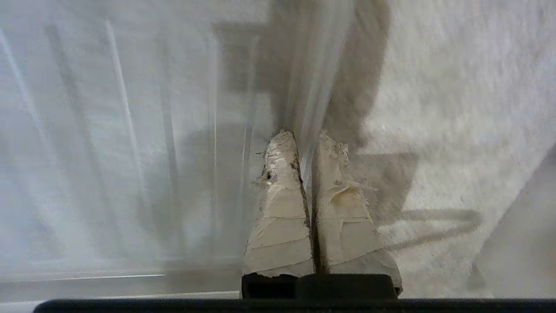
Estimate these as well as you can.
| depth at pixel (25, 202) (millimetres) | 142 |
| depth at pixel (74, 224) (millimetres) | 153 |
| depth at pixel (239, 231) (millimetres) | 168 |
